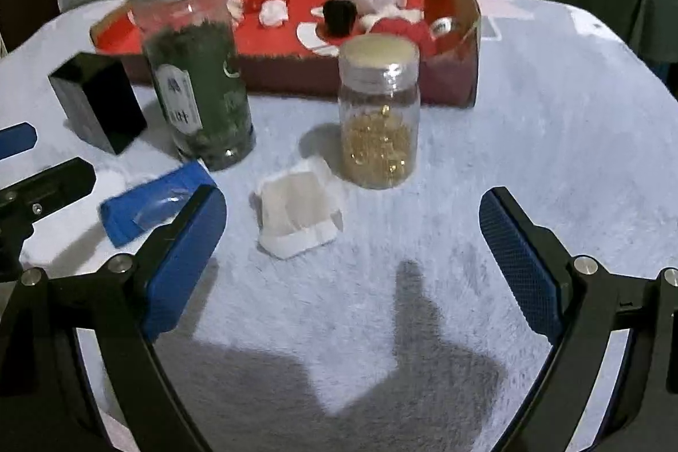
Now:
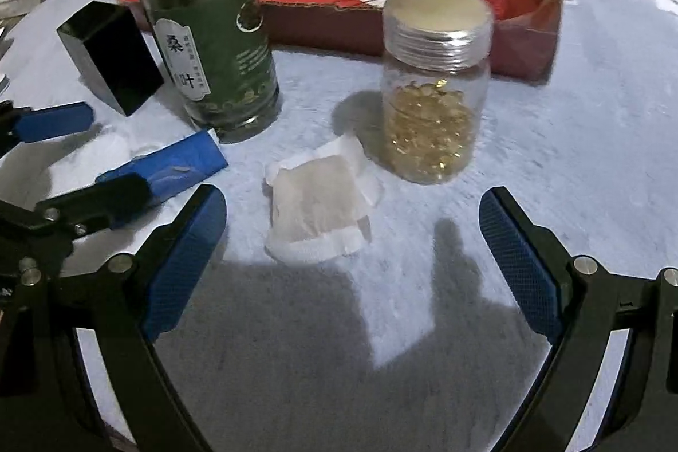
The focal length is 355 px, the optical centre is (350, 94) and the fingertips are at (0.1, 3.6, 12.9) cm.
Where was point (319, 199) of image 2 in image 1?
[299, 202]
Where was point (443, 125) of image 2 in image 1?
[389, 140]
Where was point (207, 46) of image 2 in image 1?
[199, 88]
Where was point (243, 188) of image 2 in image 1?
[233, 205]
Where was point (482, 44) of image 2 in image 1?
[412, 73]
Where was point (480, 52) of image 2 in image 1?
[411, 79]
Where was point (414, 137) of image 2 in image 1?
[367, 151]
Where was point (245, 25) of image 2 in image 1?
[230, 71]
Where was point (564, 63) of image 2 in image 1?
[488, 89]
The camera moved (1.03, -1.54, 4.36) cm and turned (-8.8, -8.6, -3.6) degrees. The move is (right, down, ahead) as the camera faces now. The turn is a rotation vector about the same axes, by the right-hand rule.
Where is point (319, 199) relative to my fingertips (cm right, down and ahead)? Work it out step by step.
Same point in image 1: (299, 202)
Lens distortion: small
Without the rotation = (299, 202) rotated by (8.8, 8.6, 3.6) degrees = (349, 142)
Disparity in y = 142 - 199 = -57 px
Pixels from centre = 142 - 94 = 48 px
Depth = (focal length · move down - pixels from centre · move ahead) / disparity = (355 · (-1.54) - 48 · 4.36) / (-57) = (-546.7 - 209.28) / (-57) = -755.98 / (-57) = 13.3 cm
Right of the camera ≈ -1.2 cm
Down from the camera ≈ 4.1 cm
From the fingertips = (right, down, depth) - fingertips = (-1.2, 4.1, 13.3) - (0.1, 3.6, 12.9) = (-1.3, 0.5, 0.4) cm
Between the fingers? yes
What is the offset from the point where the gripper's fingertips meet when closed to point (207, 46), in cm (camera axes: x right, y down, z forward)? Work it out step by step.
Same point in image 1: (199, 88)
Lens distortion: small
Without the rotation = (199, 88) rotated by (8.8, 8.6, 3.6) degrees = (259, 27)
Disparity in x = 259 - 207 = 52 px
Pixels from centre = 259 - 350 = -91 px
Depth = (focal length · move right - pixels from centre · move ahead) / disparity = (355 · 1.03 - (-91) · 4.36) / 52 = (365.65 - (-396.76)) / 52 = 762.41 / 52 = 14.7 cm
Right of the camera ≈ -6.3 cm
Down from the camera ≈ -2.1 cm
From the fingertips = (right, down, depth) - fingertips = (-6.3, -2.1, 14.7) - (0.1, 3.6, 12.9) = (-6.4, -5.7, 1.8) cm
Between the fingers? no
